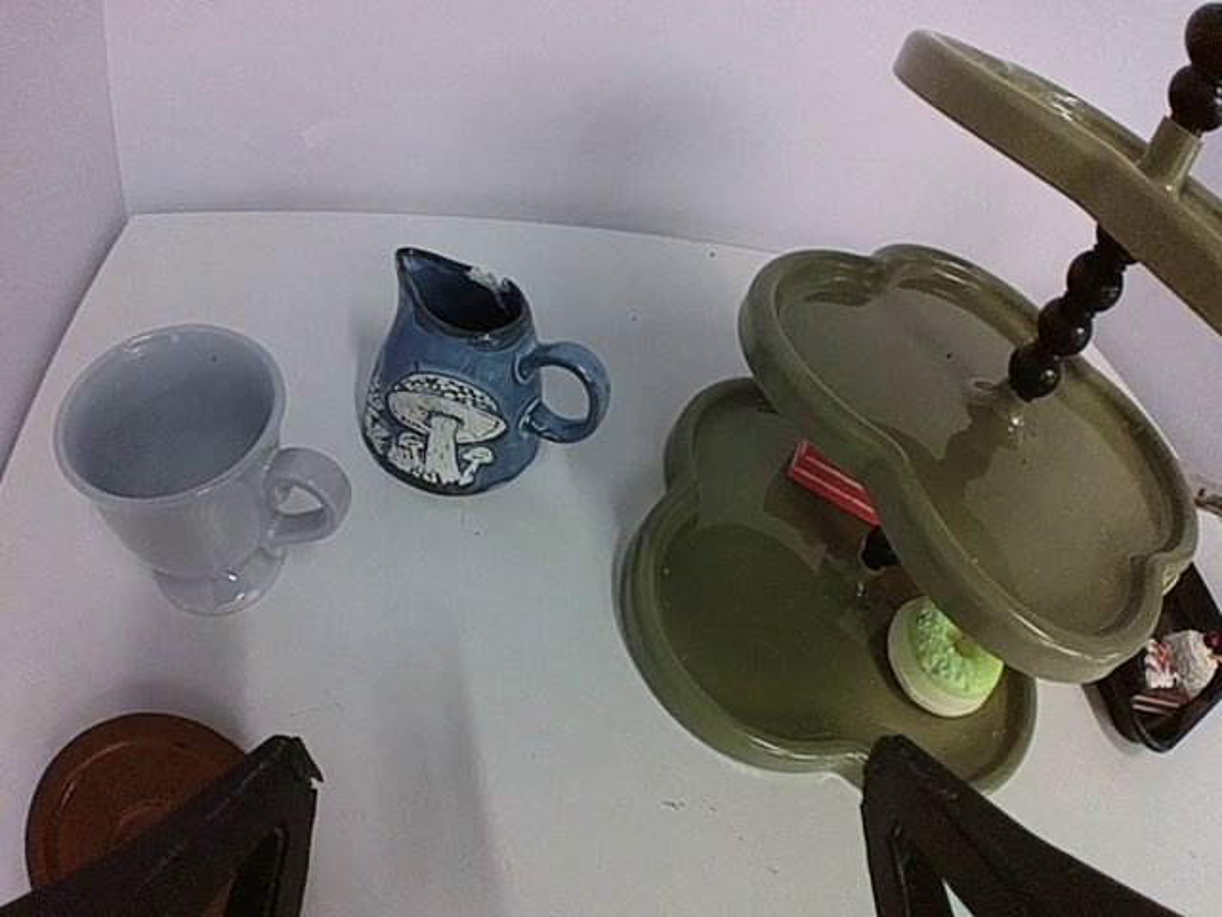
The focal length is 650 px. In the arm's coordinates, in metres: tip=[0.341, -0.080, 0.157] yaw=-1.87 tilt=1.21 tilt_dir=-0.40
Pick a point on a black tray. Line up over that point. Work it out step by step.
Black tray: pixel (1117, 688)
Where the gripper would land: (485, 871)
Offset right in the picture ≈ 0.381 m
Offset up in the picture ≈ 0.068 m
Picture right, in the arm's axes = (cos(yaw), sin(yaw)) = (cos(-1.87), sin(-1.87)) = (-0.295, -0.956)
Picture up, in the arm's axes = (-sin(yaw), cos(yaw)) = (0.956, -0.295)
Move = offset right × picture right + offset up × picture up = 0.381 × (-0.295, -0.956) + 0.068 × (0.956, -0.295) = (-0.047, -0.384) m
New position = tip + move = (0.341, -0.080) + (-0.047, -0.384) = (0.294, -0.464) m
Distance to move = √((-0.047)² + (-0.384)²) = 0.387 m
Already lined up (within 0.02 m)? 0.387 ≥ 0.02, so no
